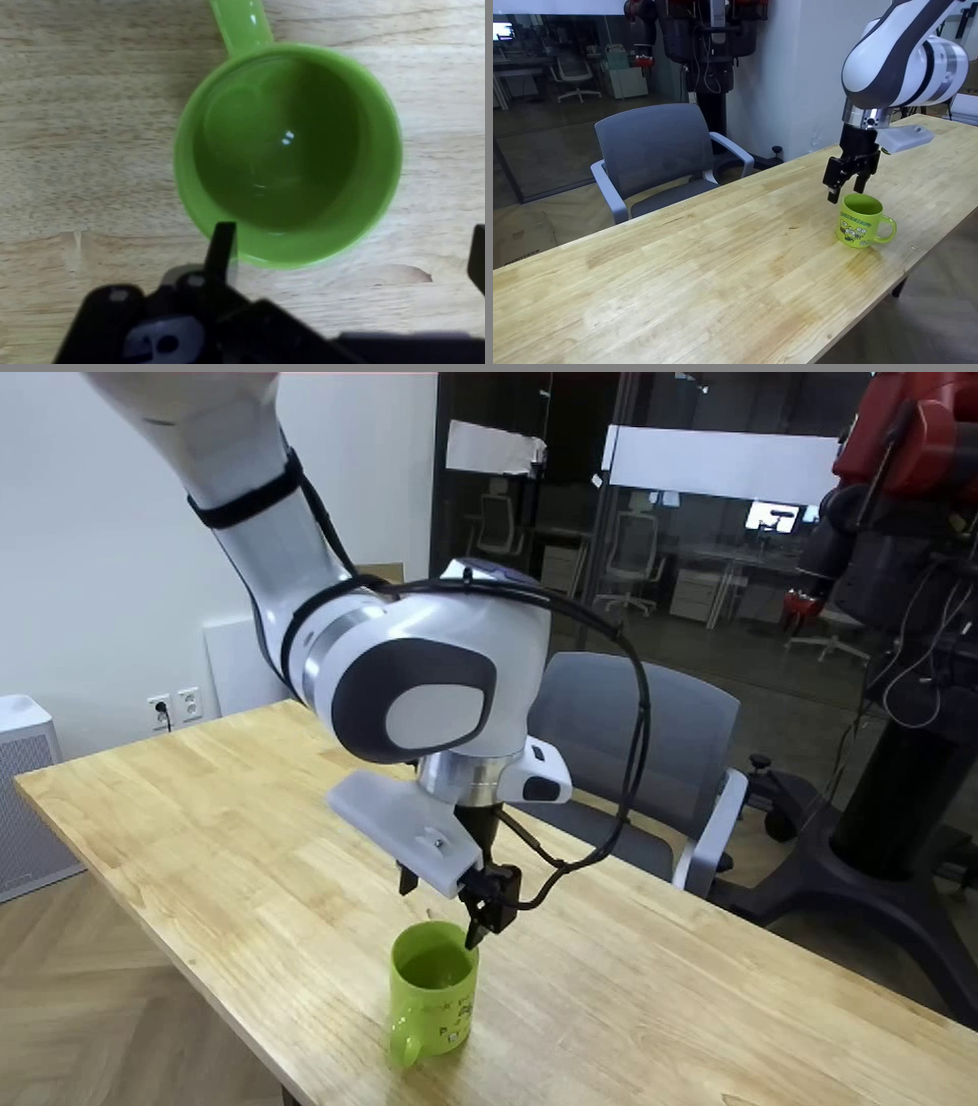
What's the range from the camera to the mug at pixel (278, 149)?
24.8 centimetres
which is nearer, the point at (176, 65) or the point at (66, 313)
the point at (176, 65)
What is the distance between the mug at pixel (278, 149) and the point at (29, 284), measured point to point?
17.3 centimetres
How far is the point at (165, 331) located from the point at (66, 313)?
19.7 centimetres
